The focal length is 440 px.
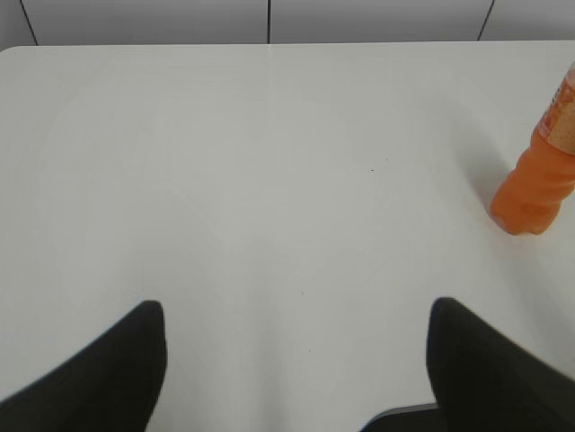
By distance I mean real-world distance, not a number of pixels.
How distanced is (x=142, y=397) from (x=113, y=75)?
59.2 centimetres

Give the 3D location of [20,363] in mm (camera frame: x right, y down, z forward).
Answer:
(-202, 122, 337)

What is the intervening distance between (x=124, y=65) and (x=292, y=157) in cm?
30.3

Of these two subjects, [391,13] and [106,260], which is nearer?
[106,260]

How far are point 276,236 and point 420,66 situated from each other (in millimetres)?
387

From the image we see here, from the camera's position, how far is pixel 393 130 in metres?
0.549

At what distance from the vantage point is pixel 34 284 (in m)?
0.384

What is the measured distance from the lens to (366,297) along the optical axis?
0.386 meters

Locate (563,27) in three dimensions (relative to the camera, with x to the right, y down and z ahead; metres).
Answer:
(0.486, -0.306, 0.784)

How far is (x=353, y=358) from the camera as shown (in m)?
0.349

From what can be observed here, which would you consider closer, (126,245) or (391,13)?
(126,245)

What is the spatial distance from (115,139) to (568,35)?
78.8cm

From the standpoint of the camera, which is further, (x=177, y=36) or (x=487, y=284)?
(x=177, y=36)

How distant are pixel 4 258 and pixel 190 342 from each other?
0.194 meters

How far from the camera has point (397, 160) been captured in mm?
512

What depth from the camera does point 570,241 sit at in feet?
1.432

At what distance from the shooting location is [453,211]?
1.509 ft

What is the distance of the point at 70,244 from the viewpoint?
0.415 m

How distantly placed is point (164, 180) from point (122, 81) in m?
0.211

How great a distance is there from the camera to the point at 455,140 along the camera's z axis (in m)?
0.540

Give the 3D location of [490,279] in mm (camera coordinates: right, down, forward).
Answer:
(184, 71, 404)
